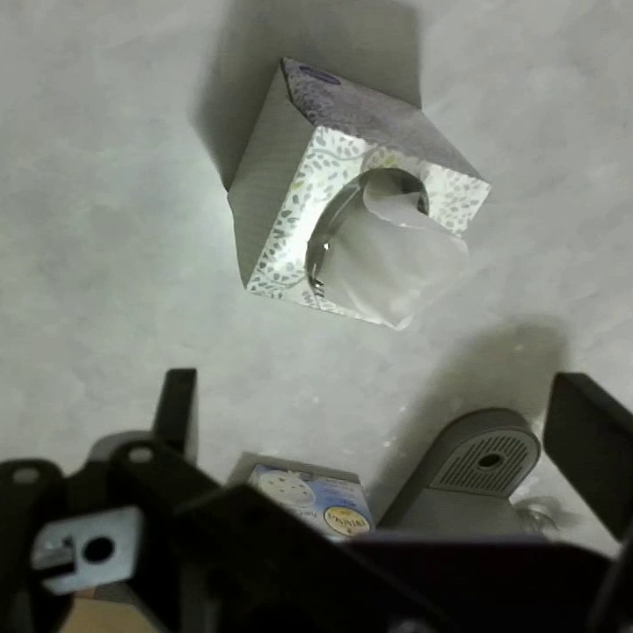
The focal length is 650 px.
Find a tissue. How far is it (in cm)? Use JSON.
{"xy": [395, 264], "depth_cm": 35.8}
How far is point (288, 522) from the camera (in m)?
0.091
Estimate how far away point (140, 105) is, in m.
0.458
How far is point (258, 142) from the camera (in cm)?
44.3
